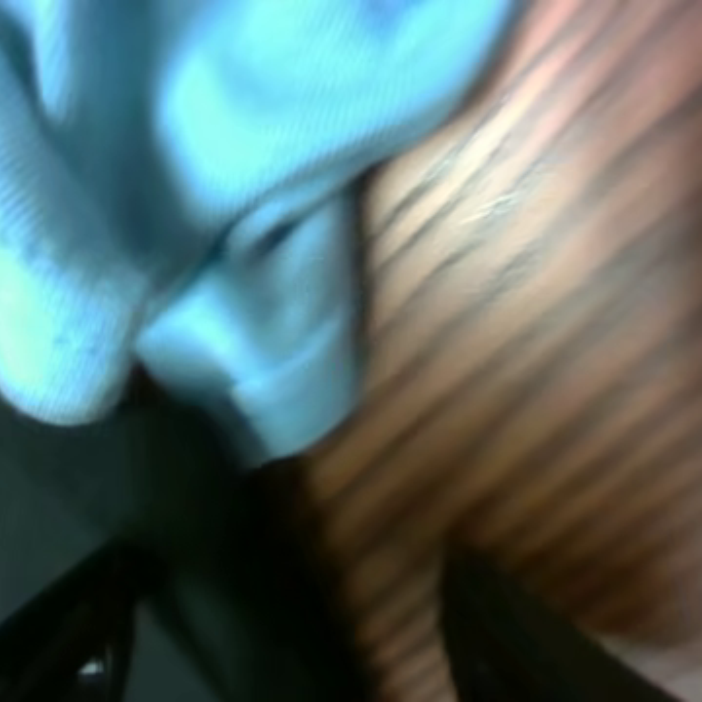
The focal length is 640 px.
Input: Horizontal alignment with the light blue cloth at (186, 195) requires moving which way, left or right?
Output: left
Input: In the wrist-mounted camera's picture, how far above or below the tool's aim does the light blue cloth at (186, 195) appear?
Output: up 2.2 inches
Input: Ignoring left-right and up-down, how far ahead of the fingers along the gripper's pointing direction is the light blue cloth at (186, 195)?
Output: about 0.2 inches
